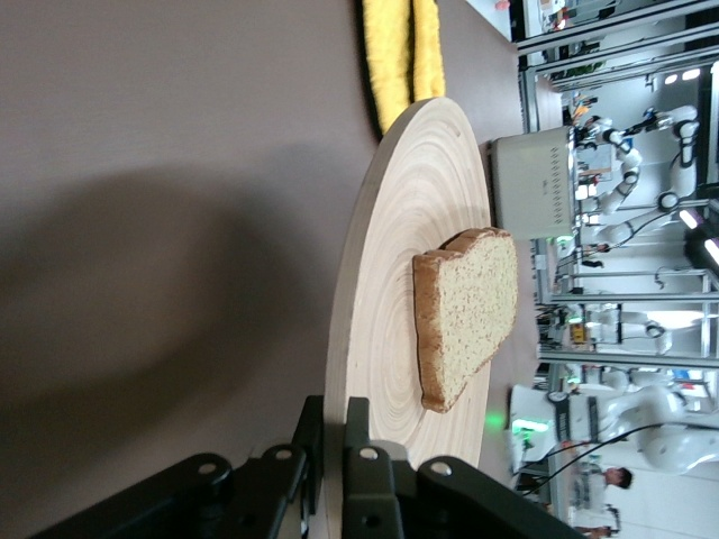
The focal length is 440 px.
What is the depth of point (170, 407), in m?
0.23
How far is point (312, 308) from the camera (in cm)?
35.4
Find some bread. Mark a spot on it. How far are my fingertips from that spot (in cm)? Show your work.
Where the fingertips would meet: pixel (335, 438), depth ~ 16.4 cm
Bread: pixel (465, 280), depth ~ 25.7 cm
Ahead = object depth - fingertip depth = 25.7 - 16.4 = 9.3 cm
Right of the fingertips ~ 7.1 cm
Down from the fingertips ~ -5.9 cm
Straight-line distance = sqrt(ahead**2 + right**2 + down**2) = sqrt(9.3**2 + 7.1**2 + (-5.9)**2) = 13.1 cm
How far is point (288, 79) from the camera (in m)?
0.34
